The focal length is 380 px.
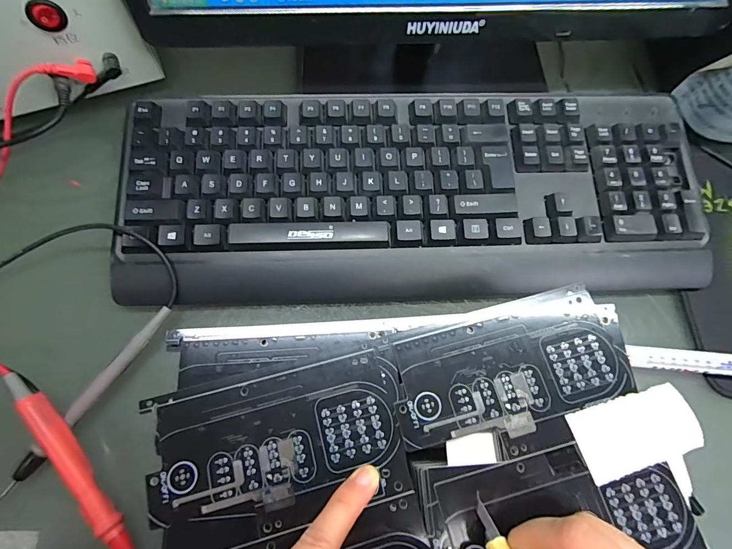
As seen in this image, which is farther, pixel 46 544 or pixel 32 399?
pixel 46 544

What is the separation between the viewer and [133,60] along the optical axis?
311 mm

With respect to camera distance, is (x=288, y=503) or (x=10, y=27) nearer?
(x=288, y=503)

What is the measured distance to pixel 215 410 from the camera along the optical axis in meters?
0.188

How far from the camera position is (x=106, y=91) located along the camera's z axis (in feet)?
1.036

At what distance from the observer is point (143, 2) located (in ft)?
0.831

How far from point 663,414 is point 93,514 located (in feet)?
1.027

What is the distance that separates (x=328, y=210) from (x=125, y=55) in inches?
8.51

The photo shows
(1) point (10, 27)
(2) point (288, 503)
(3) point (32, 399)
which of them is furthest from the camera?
(1) point (10, 27)

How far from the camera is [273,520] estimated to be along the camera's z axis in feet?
0.568

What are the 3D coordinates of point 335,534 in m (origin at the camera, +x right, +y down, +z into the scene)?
(-0.013, 0.107, 0.156)

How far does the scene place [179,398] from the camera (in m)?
0.189

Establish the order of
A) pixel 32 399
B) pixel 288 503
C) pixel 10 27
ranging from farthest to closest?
pixel 10 27, pixel 32 399, pixel 288 503

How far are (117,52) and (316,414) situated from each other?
320 mm

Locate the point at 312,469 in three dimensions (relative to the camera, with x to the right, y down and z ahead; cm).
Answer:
(-2.6, 9.4, 18.2)

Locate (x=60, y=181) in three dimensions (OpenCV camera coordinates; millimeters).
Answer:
(-304, -92, 369)

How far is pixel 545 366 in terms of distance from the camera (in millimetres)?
201

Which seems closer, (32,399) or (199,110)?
(32,399)

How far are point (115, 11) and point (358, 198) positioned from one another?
0.739 ft

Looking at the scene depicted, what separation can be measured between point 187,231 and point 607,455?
0.918 feet

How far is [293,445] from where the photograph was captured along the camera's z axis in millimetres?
184

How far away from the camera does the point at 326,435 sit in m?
0.186

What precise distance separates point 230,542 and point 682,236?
35.4 centimetres
